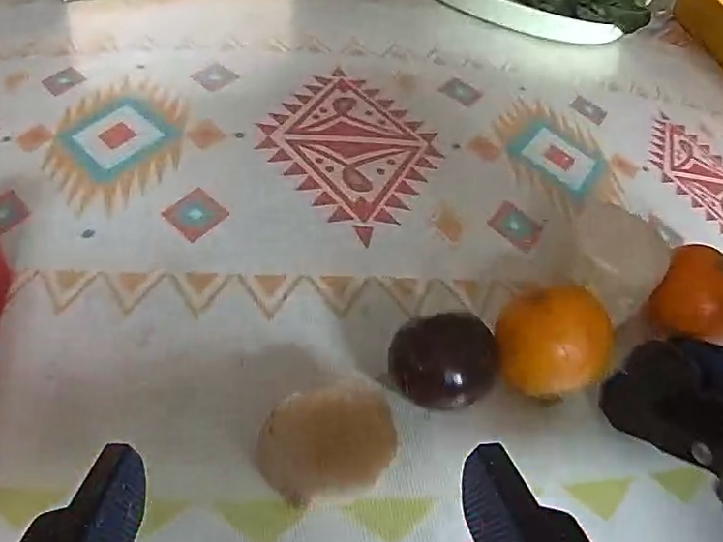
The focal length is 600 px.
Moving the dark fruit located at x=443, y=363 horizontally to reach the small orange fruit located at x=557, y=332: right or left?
right
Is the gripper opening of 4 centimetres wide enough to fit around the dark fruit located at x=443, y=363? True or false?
true
